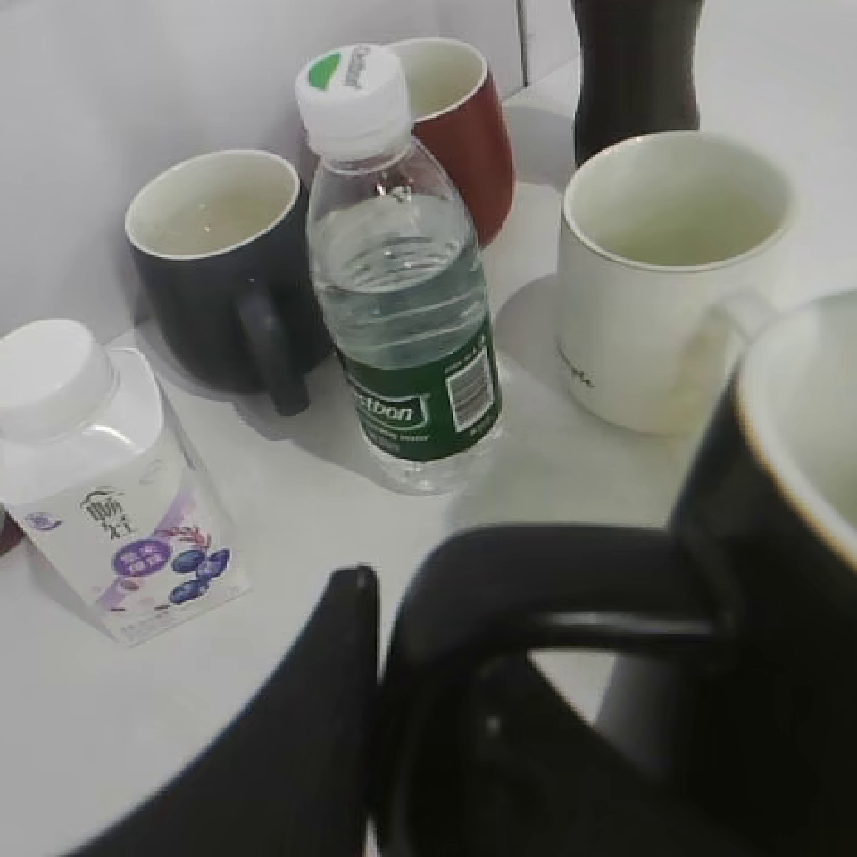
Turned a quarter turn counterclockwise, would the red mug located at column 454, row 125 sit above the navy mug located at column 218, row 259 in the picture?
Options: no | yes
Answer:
yes
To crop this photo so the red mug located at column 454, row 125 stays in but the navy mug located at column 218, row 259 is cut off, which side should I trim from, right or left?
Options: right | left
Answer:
left
